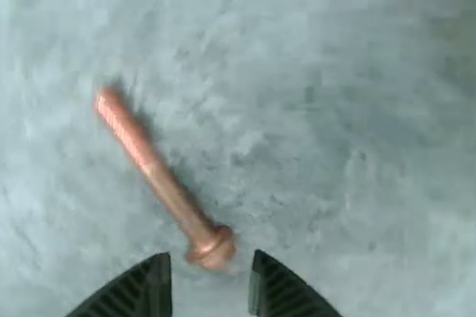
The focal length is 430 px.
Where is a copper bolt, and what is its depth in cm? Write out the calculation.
Location: (211, 241)
Edges: (94, 108), (225, 264)
Size in pixels = √((225 − 94)² + (264 − 108)²) = 204 px
Physical size ≈ 7.9 cm
Depth = focal length × physical size ÷ size in pixels = 430 × 7.9 ÷ 204 = 16.7 cm
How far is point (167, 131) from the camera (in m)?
0.152
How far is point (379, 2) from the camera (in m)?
0.127
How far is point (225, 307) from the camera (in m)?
0.191
